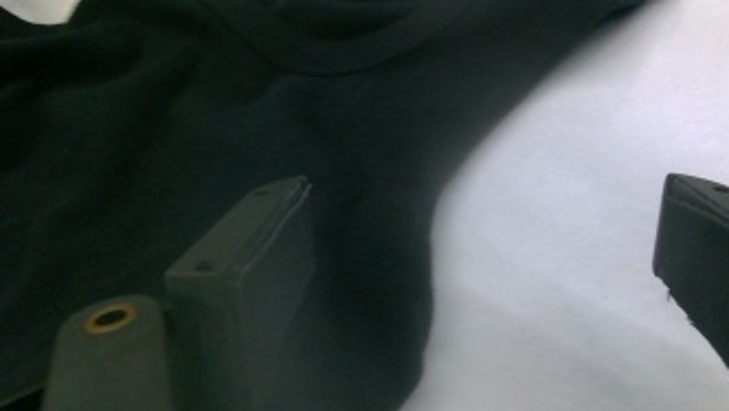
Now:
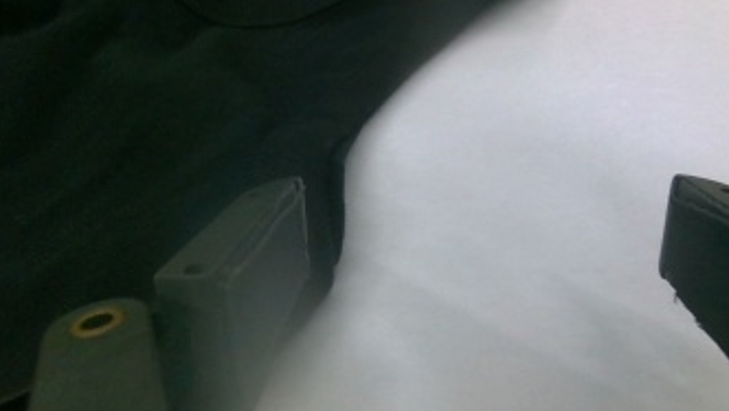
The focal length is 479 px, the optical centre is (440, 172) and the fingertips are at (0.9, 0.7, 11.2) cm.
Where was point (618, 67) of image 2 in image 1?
[712, 121]
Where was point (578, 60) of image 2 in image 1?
[668, 113]
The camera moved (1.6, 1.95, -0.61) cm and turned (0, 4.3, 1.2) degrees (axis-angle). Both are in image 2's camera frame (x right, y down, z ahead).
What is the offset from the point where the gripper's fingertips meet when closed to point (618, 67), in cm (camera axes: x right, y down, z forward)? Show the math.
Same point in image 1: (712, 121)
Lens distortion: small
Without the rotation = (712, 121) rotated by (0, -4.3, -1.2) degrees = (665, 118)
Shift in y = 118 - 67 = 51 px
Pixels from centre = 118 - 172 = -54 px
Depth = (focal length · move down - pixels from centre · move ahead) / shift = (479 · 1.95 - (-54) · (-0.61)) / 51 = (934.05 - 32.94) / 51 = 901.11 / 51 = 17.7 cm
Right of the camera = (x - centre x) · depth / focal length = (618 - 440) · 17.7 / 479 = 6.6 cm
Down from the camera = (y - centre y) · depth / focal length = (67 - 172) · 17.7 / 479 = -3.9 cm
Offset = (right, down, depth) - fingertips = (6.6, -3.9, 17.7) - (0.9, 0.7, 11.2) = (5.7, -4.6, 6.5) cm
Would closing now pinch that exact spot? no
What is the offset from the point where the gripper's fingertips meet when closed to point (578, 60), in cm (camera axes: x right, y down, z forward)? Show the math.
Same point in image 1: (668, 113)
Lens distortion: small
Without the rotation = (668, 113) rotated by (0, -4.3, -1.2) degrees = (624, 111)
Shift in y = 111 - 60 = 51 px
Pixels from centre = 111 - 172 = -61 px
Depth = (focal length · move down - pixels from centre · move ahead) / shift = (479 · 1.95 - (-61) · (-0.61)) / 51 = (934.05 - 37.21) / 51 = 896.84 / 51 = 17.6 cm
Right of the camera = (x - centre x) · depth / focal length = (578 - 440) · 17.6 / 479 = 5.1 cm
Down from the camera = (y - centre y) · depth / focal length = (60 - 172) · 17.6 / 479 = -4.1 cm
Offset = (right, down, depth) - fingertips = (5.1, -4.1, 17.6) - (0.9, 0.7, 11.2) = (4.2, -4.8, 6.4) cm
Would closing now pinch that exact spot? no
